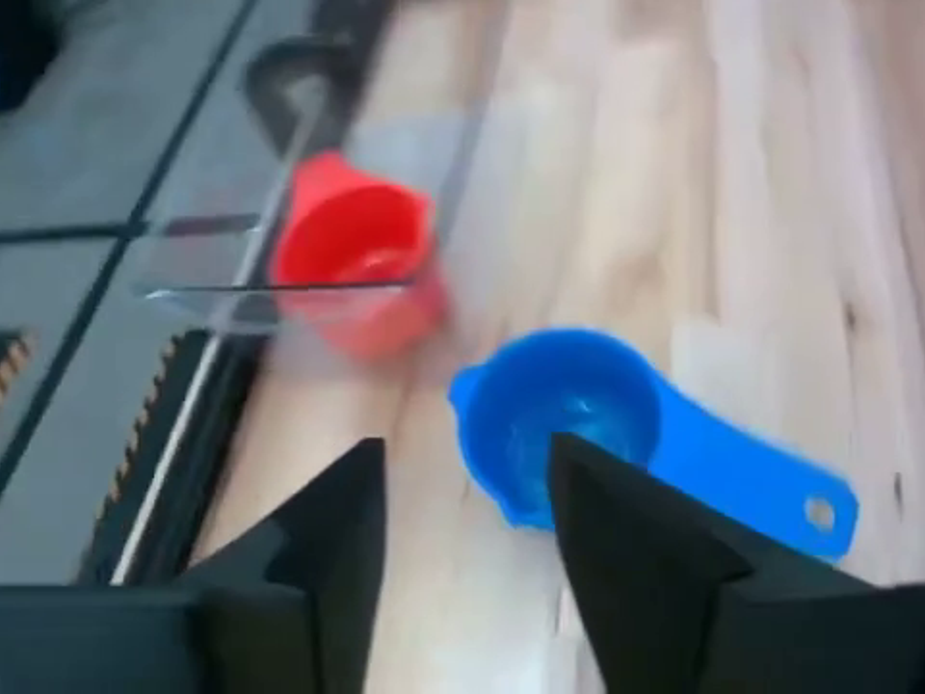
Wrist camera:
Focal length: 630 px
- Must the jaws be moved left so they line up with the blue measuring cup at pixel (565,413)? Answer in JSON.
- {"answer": false}
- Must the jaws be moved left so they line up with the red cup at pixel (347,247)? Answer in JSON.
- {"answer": true}
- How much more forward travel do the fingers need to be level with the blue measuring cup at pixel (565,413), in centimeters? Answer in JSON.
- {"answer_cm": 16.2}
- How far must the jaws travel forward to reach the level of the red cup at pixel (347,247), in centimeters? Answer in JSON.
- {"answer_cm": 24.8}
